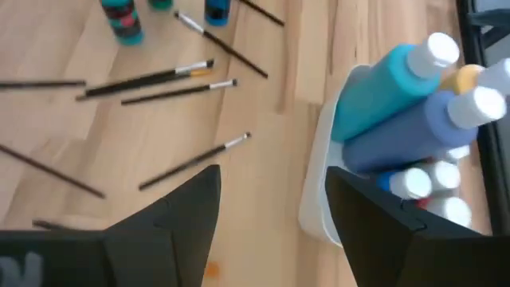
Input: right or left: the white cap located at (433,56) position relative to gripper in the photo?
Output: right
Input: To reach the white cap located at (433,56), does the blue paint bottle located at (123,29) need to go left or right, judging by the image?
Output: right
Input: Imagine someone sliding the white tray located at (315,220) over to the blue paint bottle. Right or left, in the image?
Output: left
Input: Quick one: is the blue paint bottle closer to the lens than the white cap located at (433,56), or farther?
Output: farther
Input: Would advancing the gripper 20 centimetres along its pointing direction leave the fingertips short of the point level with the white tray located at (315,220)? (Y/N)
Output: N.
